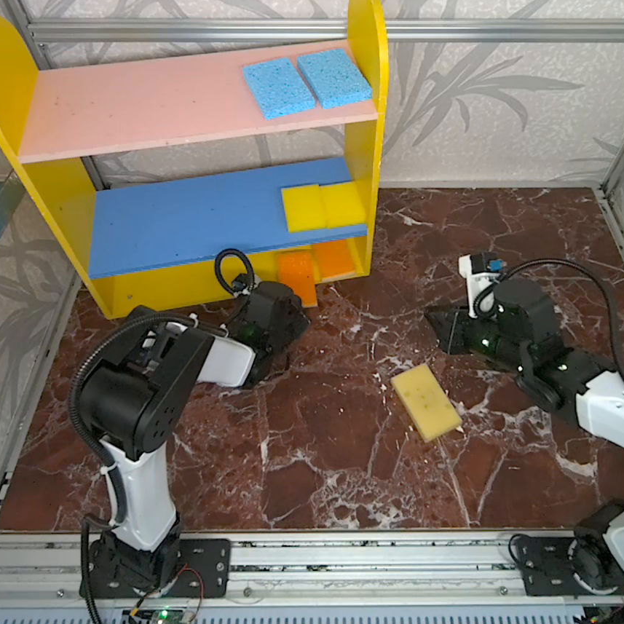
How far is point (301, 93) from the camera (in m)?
0.775
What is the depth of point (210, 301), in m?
1.038
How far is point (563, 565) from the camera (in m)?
0.750
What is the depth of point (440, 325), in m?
0.827
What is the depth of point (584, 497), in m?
0.820
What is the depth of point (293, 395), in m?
0.922
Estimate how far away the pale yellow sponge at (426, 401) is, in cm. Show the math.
Real span: about 11.6 cm
Opposite edges: (409, 369), (444, 433)
Span in pixels = sqrt((444 - 409)^2 + (433 - 369)^2) = 73 px
Focal length: about 540 px
Distance = focal length * real span / span in pixels = 540 * 11.6 / 73 = 85.8 cm
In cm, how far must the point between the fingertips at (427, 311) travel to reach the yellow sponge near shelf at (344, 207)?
24.8
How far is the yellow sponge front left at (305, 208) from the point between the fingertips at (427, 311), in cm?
28.7
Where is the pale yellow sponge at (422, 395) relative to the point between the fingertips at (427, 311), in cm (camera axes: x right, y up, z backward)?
0.2, -15.0, -5.4
